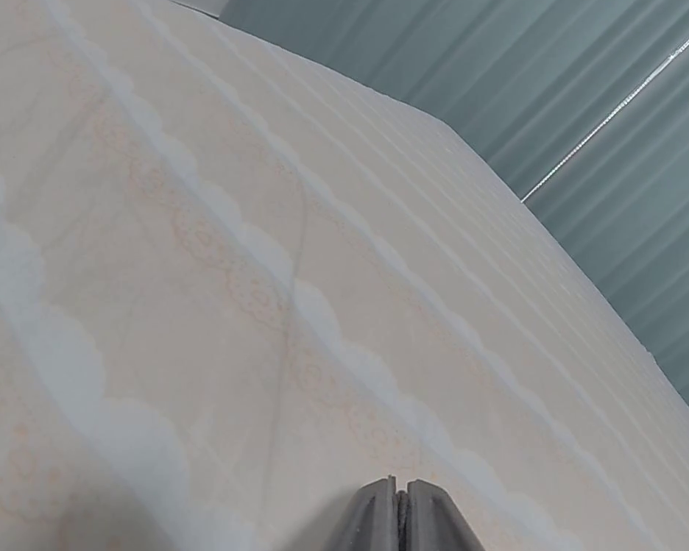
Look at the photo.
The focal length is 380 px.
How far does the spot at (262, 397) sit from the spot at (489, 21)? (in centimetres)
150.4 cm
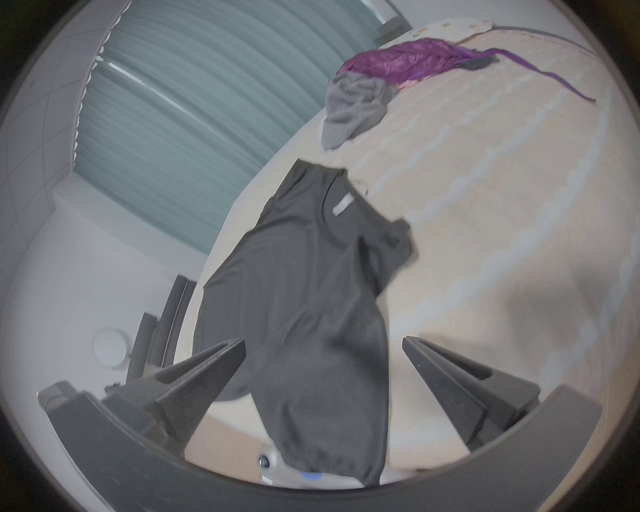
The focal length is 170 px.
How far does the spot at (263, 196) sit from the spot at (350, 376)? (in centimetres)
63.2 cm
